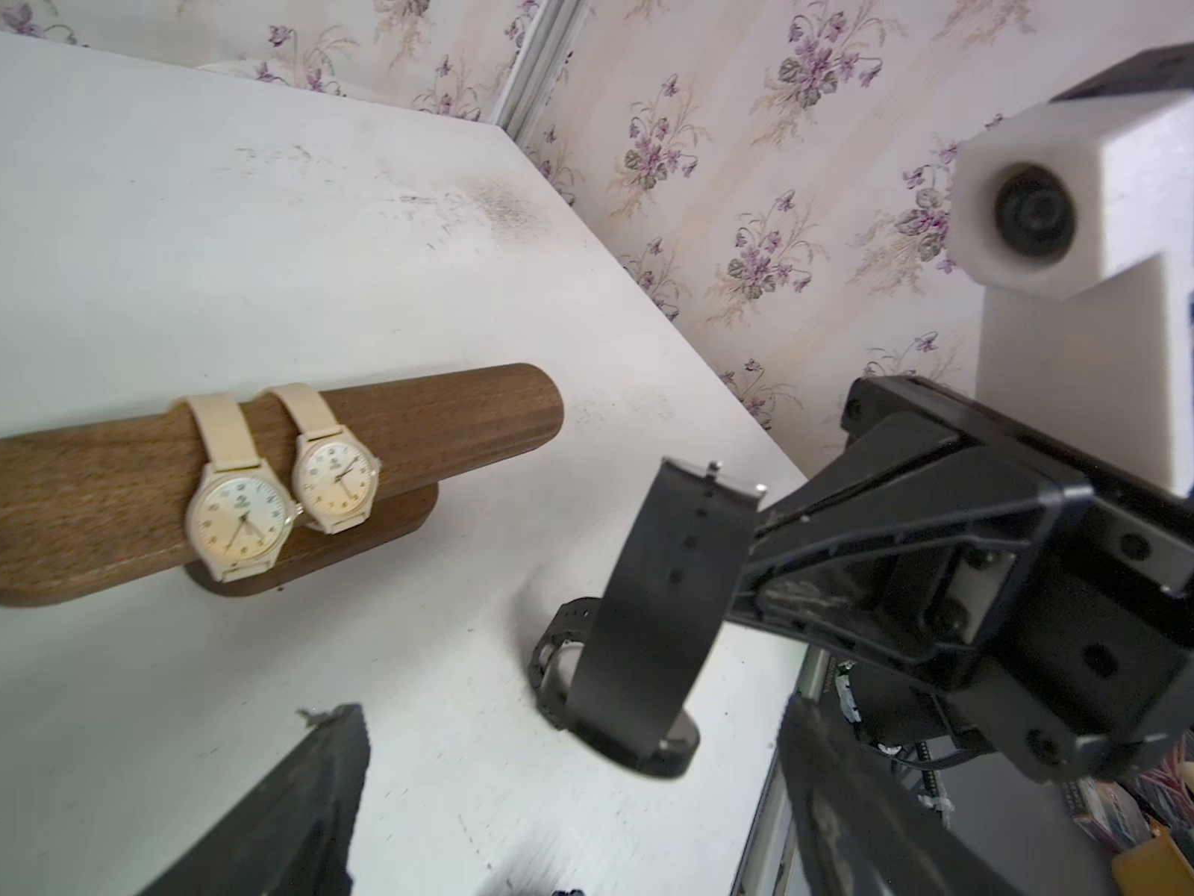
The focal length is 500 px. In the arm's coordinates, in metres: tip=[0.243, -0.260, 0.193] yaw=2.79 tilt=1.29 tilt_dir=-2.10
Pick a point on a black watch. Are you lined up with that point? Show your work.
Black watch: at (652, 605)
Going straight down, the gripper lands at: (352, 854)
Offset right in the picture: about 0.007 m
Offset up in the picture: about 0.018 m
Picture right, in the arm's axes = (cos(yaw), sin(yaw)) = (cos(2.79), sin(2.79)) = (-0.939, 0.344)
Picture up, in the arm's axes = (-sin(yaw), cos(yaw)) = (-0.344, -0.939)
Move = offset right * picture right + offset up * picture up = 0.007 * (-0.939, 0.344) + 0.018 * (-0.344, -0.939) = (-0.013, -0.014) m
Goal = tip + move = (0.243, -0.260) + (-0.013, -0.014) = (0.230, -0.274) m
Distance to move = sqrt((-0.013)^2 + (-0.014)^2) = 0.019 m
Lined up (within 0.02 m)? 0.019 < 0.02, so yes
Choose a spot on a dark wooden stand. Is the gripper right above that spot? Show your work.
Dark wooden stand: at (65, 505)
Going straight down, the gripper lands at: (352, 854)
Offset right in the picture: about -0.125 m
Offset up in the picture: about 0.064 m
Picture right, in the arm's axes = (cos(yaw), sin(yaw)) = (cos(2.79), sin(2.79)) = (-0.939, 0.344)
Picture up, in the arm's axes = (-sin(yaw), cos(yaw)) = (-0.344, -0.939)
Move = offset right * picture right + offset up * picture up = -0.125 * (-0.939, 0.344) + 0.064 * (-0.344, -0.939) = (0.095, -0.103) m
Goal = tip + move = (0.243, -0.260) + (0.095, -0.103) = (0.338, -0.363) m
Distance to move = sqrt(0.095^2 + (-0.103)^2) = 0.140 m
Lined up (within 0.02 m)? 0.140 >= 0.02, so no
